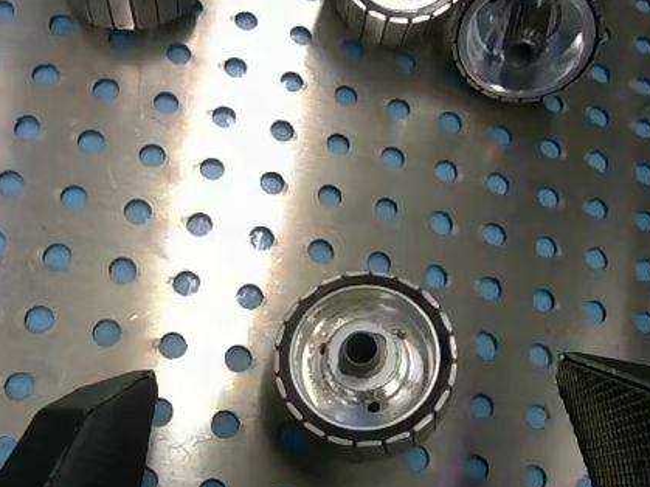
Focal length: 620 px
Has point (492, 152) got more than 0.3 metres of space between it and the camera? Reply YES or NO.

NO.

